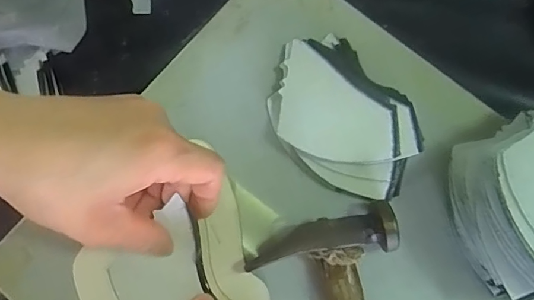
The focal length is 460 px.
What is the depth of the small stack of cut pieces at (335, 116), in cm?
29.6
